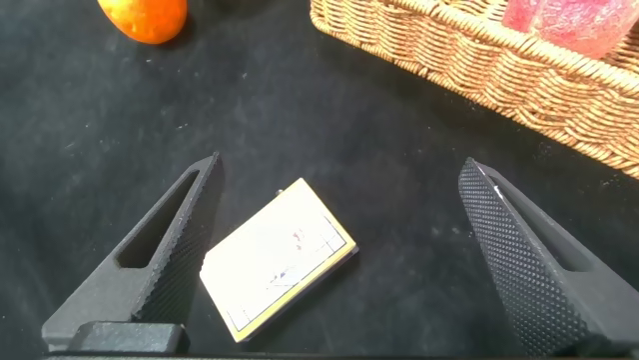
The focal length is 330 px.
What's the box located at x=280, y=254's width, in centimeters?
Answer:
Approximately 6.3 centimeters
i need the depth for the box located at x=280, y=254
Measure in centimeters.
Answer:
Approximately 21.5 centimeters
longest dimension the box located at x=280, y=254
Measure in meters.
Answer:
Approximately 0.097 meters
